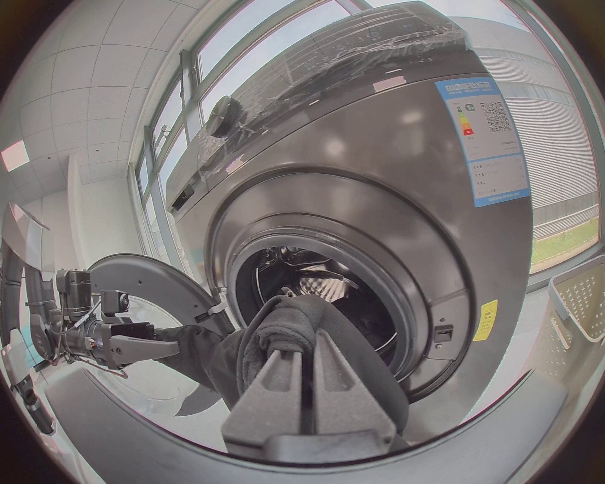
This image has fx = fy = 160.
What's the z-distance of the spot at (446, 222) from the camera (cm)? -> Around 10.8 centimeters.
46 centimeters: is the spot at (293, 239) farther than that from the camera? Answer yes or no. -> no
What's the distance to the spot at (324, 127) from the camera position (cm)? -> The depth is 13.1 centimeters.
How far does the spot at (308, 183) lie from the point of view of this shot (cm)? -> The spot at (308, 183) sits about 16.6 centimeters away.
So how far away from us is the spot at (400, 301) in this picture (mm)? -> About 150 millimeters from the camera.
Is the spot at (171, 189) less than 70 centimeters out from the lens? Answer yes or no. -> yes
